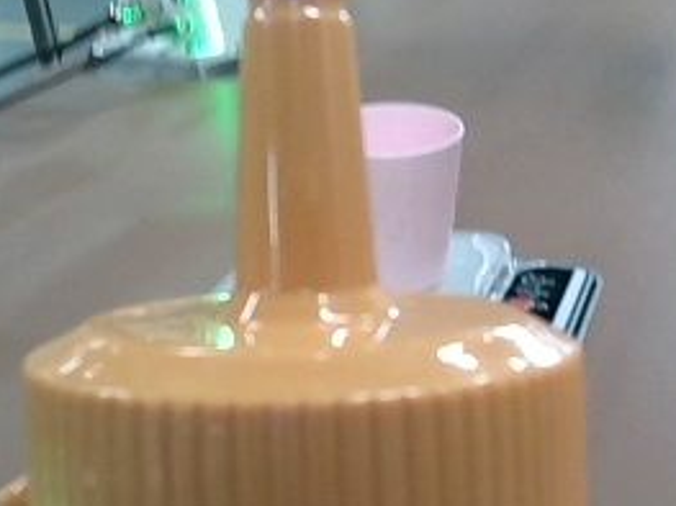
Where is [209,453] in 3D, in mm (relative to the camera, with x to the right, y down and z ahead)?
(-9, 14, 71)

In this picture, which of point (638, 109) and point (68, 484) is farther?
point (638, 109)

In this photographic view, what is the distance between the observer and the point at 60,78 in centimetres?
108.5

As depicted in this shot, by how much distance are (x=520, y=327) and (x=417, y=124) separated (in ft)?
1.47

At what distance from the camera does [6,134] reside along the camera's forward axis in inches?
36.90

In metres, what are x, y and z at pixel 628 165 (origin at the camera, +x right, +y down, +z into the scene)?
(0.223, -0.067, 0.758)

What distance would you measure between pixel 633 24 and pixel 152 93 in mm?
533

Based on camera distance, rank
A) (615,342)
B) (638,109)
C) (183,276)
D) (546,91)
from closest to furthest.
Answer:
(615,342), (183,276), (638,109), (546,91)

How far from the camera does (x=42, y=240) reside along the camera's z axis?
722mm

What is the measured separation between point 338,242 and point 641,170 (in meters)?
0.70

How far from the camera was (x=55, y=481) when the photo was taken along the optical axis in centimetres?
7.9

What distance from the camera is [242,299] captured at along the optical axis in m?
0.09

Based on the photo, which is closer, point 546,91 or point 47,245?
point 47,245

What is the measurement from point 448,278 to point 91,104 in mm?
563

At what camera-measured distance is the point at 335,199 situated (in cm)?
8.9

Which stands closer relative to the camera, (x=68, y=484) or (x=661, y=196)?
(x=68, y=484)

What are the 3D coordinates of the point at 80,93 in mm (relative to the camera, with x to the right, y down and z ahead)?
(-252, -155, 1034)

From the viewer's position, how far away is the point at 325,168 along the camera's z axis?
89 millimetres

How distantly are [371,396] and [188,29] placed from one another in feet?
3.43

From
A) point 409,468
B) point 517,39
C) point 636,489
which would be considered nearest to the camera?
point 409,468

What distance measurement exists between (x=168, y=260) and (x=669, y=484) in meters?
0.37

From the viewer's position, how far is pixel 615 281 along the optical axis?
59.7 cm

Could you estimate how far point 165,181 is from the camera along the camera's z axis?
31.68 inches
